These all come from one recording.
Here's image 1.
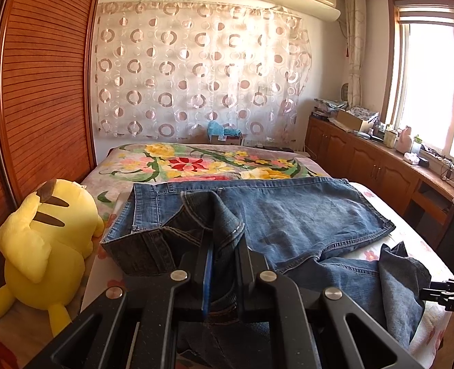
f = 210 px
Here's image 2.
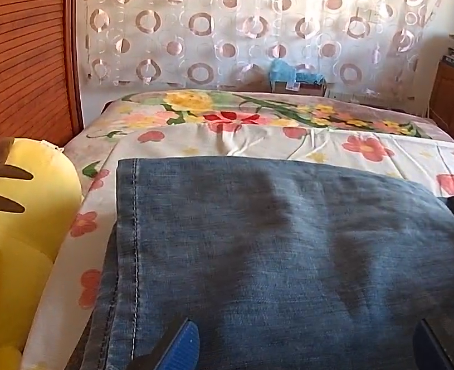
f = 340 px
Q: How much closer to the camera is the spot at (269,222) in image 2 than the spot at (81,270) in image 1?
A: 7.5 in
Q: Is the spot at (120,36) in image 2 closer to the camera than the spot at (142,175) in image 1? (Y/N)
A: N
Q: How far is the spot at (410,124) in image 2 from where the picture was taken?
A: 51.0 in
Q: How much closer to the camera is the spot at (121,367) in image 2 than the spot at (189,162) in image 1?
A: 41.0 in
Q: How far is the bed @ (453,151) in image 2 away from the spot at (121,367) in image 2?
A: 19.0 in
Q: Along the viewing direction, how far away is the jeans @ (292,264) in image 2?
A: 7.4 in
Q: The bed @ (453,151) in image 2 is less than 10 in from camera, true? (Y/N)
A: N
